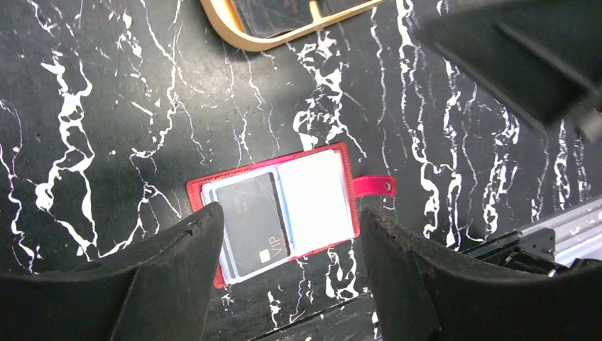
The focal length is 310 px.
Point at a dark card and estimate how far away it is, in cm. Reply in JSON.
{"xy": [270, 17], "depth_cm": 25.3}
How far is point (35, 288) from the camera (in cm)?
4.3
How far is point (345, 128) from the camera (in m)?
0.32
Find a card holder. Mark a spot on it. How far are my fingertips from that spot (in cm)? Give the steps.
Where the fingertips would meet: at (290, 210), depth ≈ 14.9 cm
Card holder: at (285, 197), depth ≈ 28.8 cm
Ahead = object depth − fingertip depth = 28.8 − 14.9 = 13.9 cm
Right of the fingertips ≈ -0.7 cm
Down from the fingertips ≈ 0.4 cm
Distance = √(ahead² + right² + down²) = √(13.9² + (-0.7)² + 0.4²) = 13.9 cm
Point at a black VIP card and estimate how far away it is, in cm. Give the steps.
Position in the image: (247, 198)
Opposite edges: (242, 181), (261, 268)
Size in the image = √((261 − 242)² + (268 − 181)²) = 89 px
True size ≈ 8.4 cm
Distance from the camera = focal length × true size ÷ size in the image = 310 × 8.4 ÷ 89 = 29.3 cm
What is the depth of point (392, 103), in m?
0.33
